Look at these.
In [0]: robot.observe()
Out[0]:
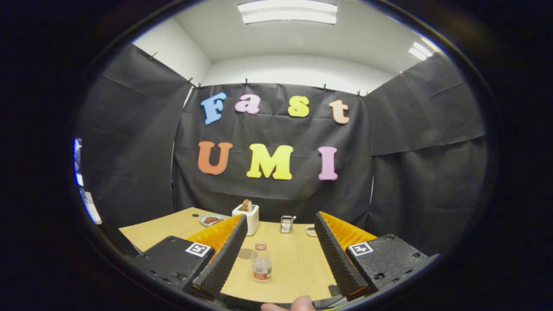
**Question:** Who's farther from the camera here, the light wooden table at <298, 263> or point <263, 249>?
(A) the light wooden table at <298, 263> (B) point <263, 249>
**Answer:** A

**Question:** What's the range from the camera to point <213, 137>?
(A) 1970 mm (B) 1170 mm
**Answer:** B

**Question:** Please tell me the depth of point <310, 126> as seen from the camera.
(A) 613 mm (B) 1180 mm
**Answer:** B

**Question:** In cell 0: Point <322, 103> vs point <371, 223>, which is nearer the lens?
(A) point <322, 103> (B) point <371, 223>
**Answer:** B

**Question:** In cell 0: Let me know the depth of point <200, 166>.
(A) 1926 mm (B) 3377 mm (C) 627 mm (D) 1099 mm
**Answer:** D

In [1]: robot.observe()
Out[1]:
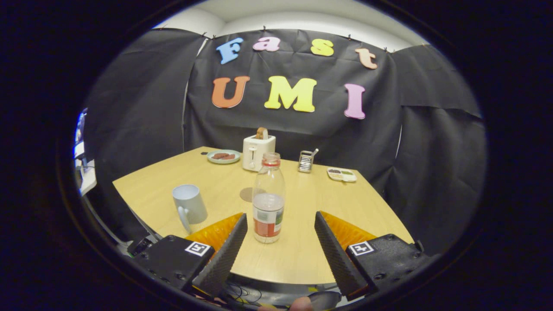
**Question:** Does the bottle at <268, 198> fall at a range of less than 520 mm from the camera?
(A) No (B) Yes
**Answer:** B

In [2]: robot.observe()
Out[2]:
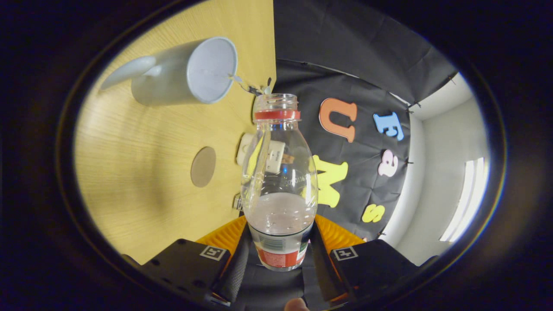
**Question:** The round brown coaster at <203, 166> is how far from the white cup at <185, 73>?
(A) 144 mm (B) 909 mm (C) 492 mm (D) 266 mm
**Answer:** D

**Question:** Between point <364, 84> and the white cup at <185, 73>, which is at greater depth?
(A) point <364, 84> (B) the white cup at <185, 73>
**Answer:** A

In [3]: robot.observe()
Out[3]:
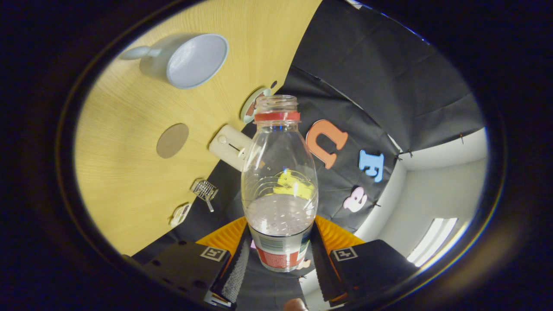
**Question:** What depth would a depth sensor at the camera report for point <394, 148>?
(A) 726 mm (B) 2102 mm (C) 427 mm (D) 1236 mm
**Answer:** D

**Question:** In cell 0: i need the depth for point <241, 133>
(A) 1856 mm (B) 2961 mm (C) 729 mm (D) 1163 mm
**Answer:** D

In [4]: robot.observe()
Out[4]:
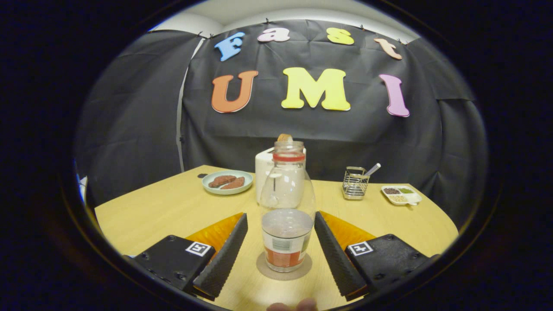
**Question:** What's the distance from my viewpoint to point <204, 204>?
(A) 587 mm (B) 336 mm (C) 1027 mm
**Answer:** B

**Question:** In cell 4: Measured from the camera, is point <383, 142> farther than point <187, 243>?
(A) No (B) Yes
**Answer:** B

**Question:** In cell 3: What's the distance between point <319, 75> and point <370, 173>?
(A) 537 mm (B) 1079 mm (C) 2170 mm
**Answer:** B

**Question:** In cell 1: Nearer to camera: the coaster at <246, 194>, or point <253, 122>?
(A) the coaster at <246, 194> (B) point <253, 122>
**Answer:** A

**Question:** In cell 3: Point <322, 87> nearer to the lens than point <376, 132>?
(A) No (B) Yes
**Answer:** B

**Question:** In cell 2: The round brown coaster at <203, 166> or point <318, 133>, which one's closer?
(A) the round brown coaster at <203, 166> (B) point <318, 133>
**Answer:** A

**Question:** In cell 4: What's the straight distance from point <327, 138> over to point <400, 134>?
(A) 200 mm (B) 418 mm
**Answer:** B

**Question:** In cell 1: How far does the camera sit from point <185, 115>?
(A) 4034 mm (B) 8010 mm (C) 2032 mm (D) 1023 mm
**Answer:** D

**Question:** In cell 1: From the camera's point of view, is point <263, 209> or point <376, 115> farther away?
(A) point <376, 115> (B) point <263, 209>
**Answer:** A

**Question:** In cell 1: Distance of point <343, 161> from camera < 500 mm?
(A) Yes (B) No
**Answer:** B

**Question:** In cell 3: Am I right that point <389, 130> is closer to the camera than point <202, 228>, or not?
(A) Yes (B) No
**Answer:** B

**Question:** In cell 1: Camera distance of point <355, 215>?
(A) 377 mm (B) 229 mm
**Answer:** A

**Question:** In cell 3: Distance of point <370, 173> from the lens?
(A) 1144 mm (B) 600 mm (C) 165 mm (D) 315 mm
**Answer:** A

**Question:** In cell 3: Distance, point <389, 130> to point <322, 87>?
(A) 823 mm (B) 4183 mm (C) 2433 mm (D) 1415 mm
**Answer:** A

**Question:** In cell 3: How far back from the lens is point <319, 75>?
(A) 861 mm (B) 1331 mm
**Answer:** A

